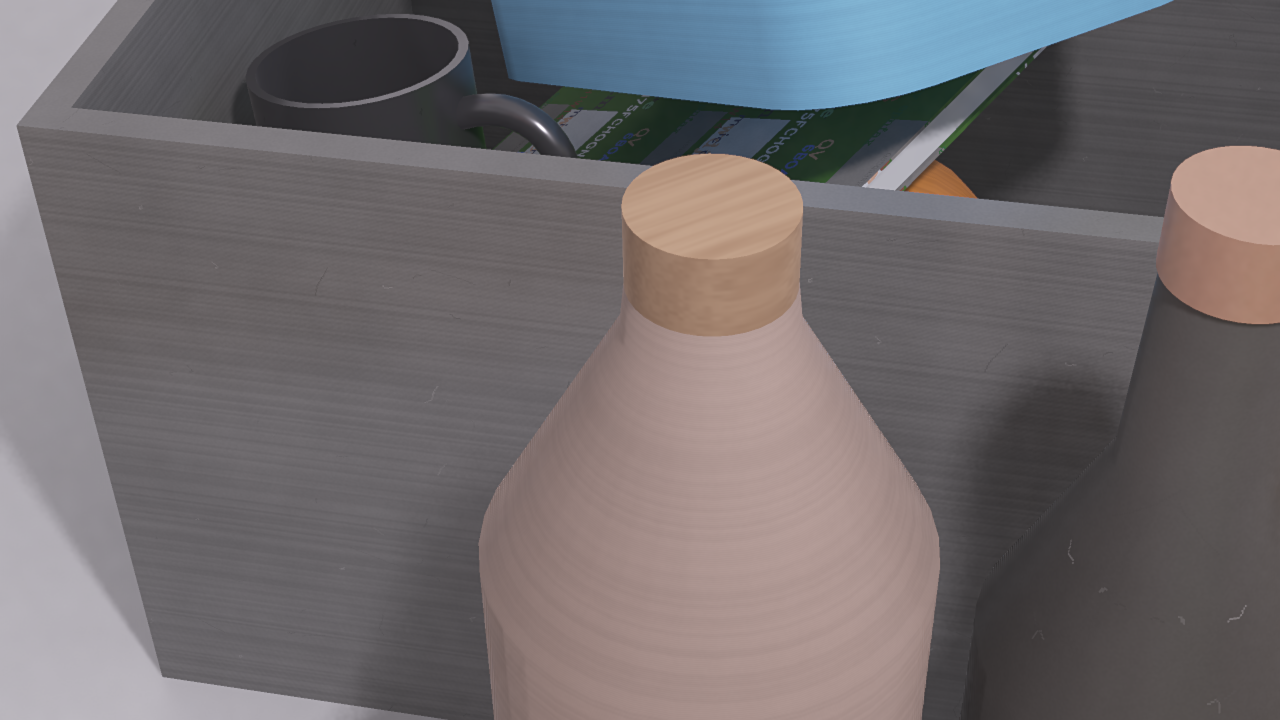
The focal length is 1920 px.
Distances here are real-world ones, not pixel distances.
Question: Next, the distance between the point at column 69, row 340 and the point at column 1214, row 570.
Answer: 0.543 m

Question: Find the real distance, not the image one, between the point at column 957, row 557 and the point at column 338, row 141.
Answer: 0.205 m

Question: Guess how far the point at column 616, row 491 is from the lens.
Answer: 0.331 m

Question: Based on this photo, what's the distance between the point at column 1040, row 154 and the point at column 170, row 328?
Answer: 0.392 m

